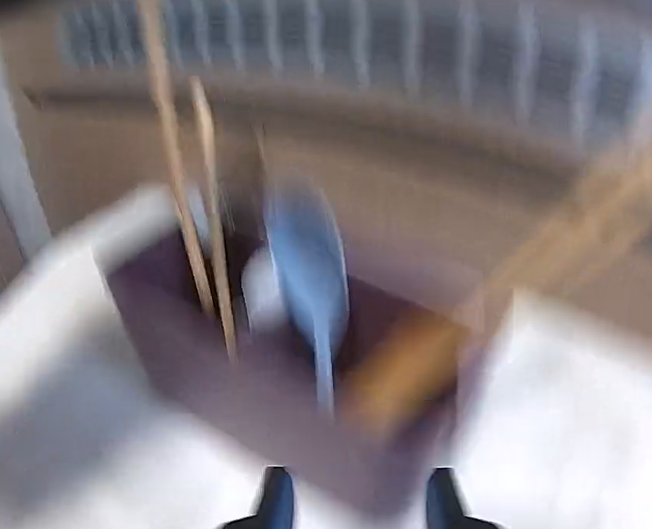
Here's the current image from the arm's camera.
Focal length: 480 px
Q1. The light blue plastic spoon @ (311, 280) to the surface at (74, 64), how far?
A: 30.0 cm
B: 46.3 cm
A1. B

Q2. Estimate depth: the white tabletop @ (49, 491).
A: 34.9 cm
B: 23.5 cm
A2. B

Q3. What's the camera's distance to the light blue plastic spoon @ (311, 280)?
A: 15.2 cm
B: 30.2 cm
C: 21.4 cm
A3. C

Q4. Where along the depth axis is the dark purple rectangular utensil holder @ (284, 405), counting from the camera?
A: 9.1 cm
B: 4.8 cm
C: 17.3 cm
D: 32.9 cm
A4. C

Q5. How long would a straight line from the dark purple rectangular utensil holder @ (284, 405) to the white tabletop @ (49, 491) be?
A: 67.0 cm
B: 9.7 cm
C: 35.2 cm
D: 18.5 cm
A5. D

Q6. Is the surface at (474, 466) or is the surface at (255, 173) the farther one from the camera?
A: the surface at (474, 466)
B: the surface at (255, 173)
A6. B

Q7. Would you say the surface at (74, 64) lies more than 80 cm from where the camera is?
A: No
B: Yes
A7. A

